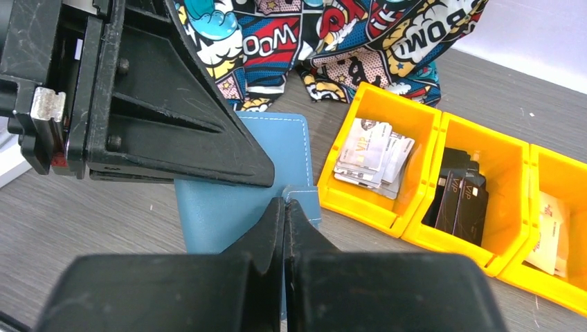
the orange bin at [559, 173] L-R distance from jaws = 0.366 m right
the orange bin at [559, 173] forward separation from the fingertips along the approach axis = 0.168 m
